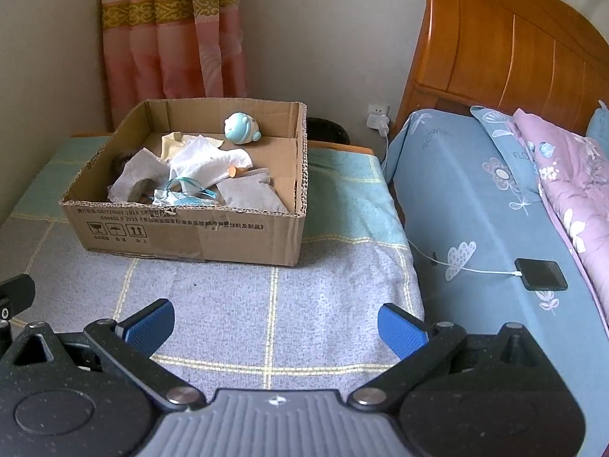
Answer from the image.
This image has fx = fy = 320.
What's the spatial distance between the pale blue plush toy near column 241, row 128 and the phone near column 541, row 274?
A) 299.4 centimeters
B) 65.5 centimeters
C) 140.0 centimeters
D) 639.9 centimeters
B
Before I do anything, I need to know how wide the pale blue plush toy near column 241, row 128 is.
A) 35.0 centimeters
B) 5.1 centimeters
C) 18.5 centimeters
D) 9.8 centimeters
B
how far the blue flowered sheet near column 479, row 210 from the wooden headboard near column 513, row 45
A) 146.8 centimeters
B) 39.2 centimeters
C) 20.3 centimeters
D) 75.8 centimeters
D
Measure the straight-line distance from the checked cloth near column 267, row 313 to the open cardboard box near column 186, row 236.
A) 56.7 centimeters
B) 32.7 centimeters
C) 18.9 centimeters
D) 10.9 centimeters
D
